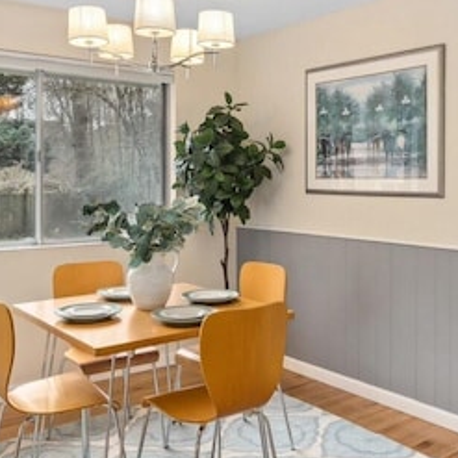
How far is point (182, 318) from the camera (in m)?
2.543
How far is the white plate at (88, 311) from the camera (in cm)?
260.6
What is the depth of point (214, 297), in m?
2.911
